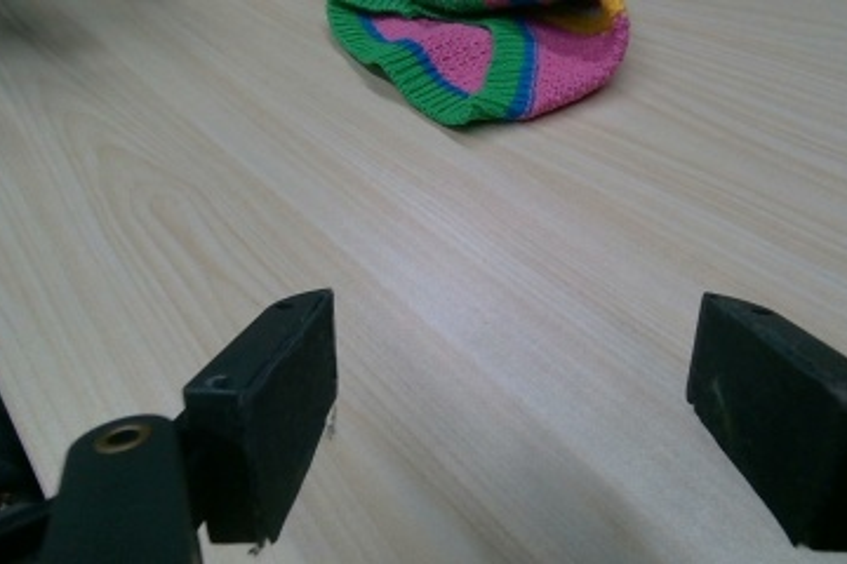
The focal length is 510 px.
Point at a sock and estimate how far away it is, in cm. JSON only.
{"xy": [507, 62], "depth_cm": 23.0}
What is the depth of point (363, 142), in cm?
21.6
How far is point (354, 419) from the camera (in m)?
0.142
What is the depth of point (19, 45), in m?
0.295
